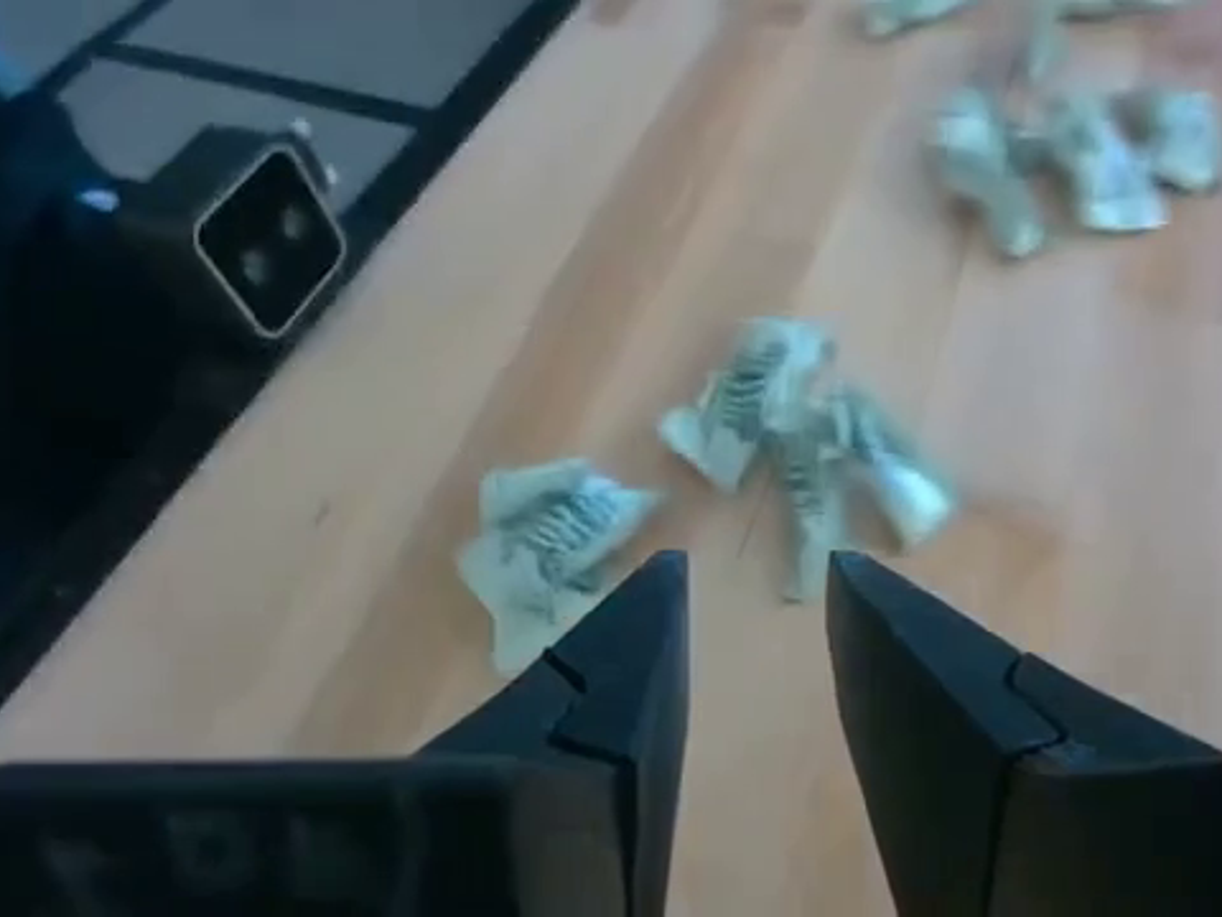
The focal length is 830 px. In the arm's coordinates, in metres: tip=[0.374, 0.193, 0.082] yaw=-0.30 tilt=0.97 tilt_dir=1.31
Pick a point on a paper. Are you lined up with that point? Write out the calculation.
Paper: at (711, 431)
Going straight down, the gripper lands at: (776, 774)
Gap right in the picture ≈ -0.013 m
Gap up in the picture ≈ 0.088 m
Picture right, in the arm's axes = (cos(yaw), sin(yaw)) = (cos(-0.30), sin(-0.30)) = (0.955, -0.296)
Picture up, in the arm's axes = (-sin(yaw), cos(yaw)) = (0.296, 0.955)
Move = gap right * picture right + gap up * picture up = -0.013 * (0.955, -0.296) + 0.088 * (0.296, 0.955) = (0.014, 0.088) m
Target = tip + move = (0.374, 0.193) + (0.014, 0.088) = (0.388, 0.281) m
Length of the move = sqrt(0.014^2 + 0.088^2) = 0.089 m
Lined up (within 0.02 m)? 0.089 >= 0.02, so no
